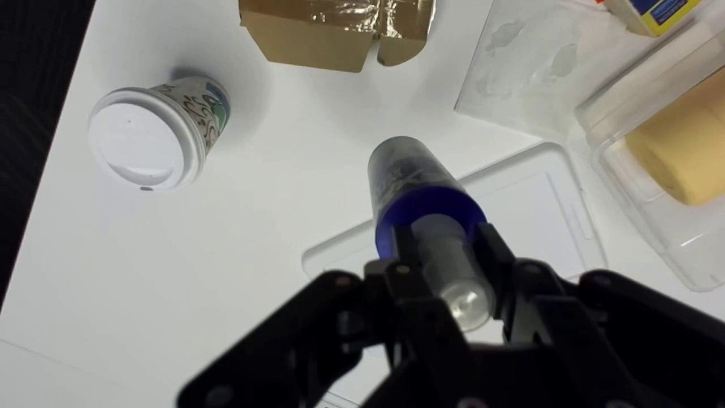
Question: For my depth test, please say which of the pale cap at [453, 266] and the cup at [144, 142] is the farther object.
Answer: The cup is more distant.

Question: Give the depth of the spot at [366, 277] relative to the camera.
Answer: Approximately 13.2 cm.

